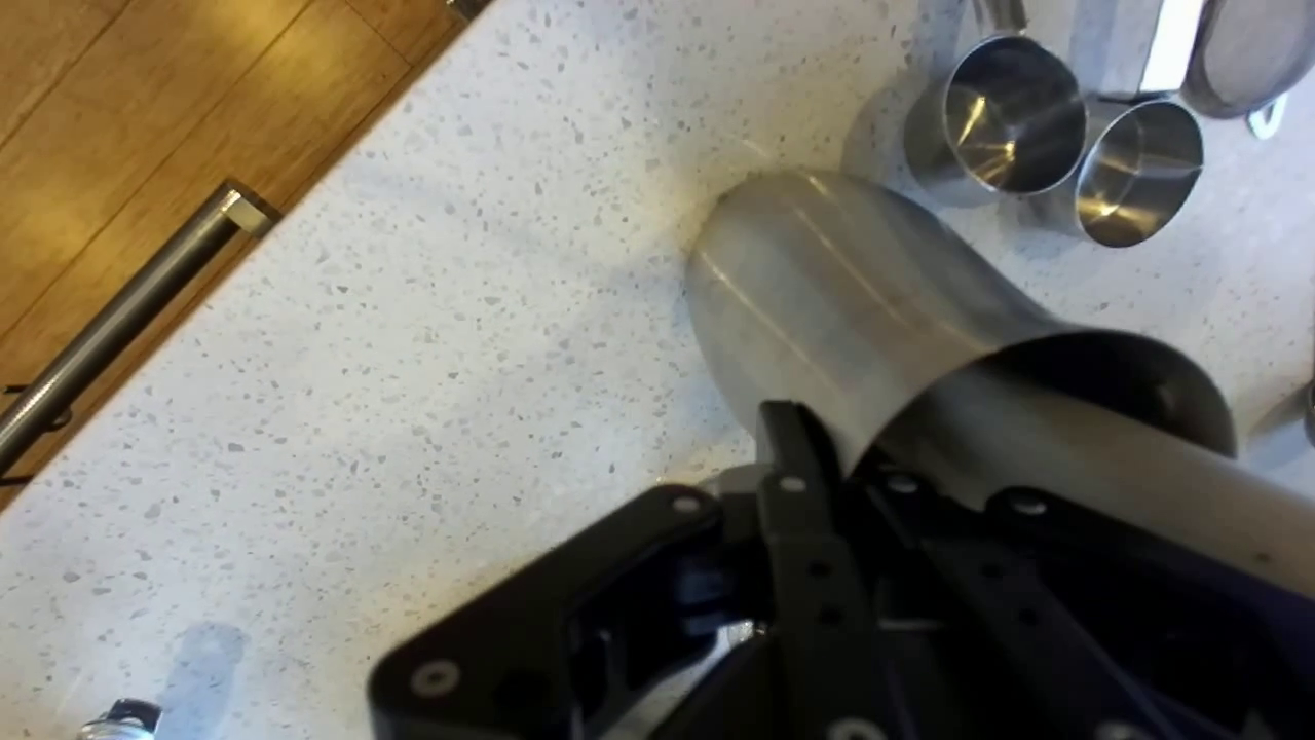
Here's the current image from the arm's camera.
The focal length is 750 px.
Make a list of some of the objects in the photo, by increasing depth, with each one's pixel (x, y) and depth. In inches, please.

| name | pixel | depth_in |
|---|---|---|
| metal measuring cup | [1009, 117] | 10.5 |
| metal bar handle | [232, 208] | 11.7 |

